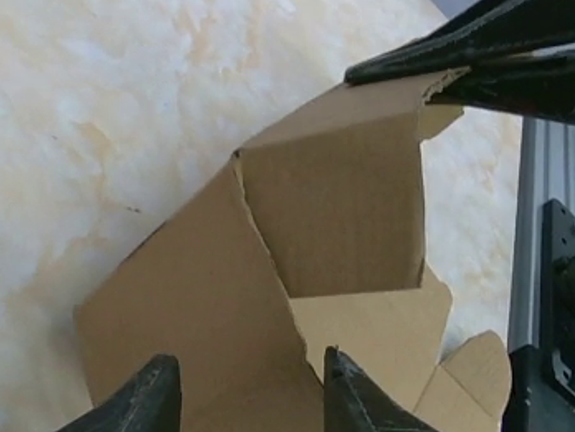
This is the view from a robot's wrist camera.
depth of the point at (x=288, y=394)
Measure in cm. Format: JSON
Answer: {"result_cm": 16.2}
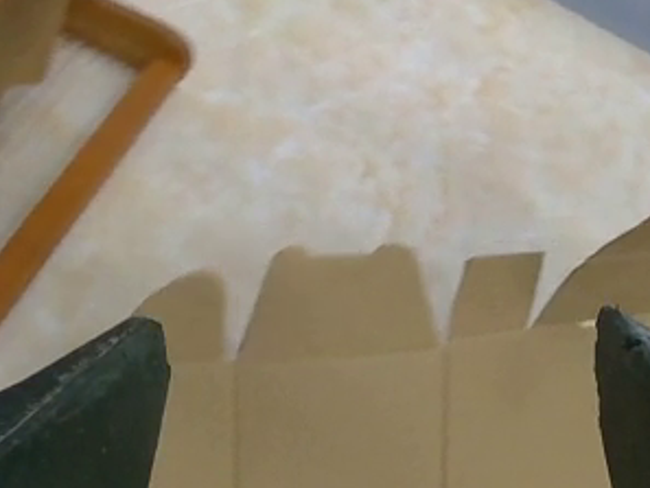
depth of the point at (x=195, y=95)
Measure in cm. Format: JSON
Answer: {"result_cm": 56.8}
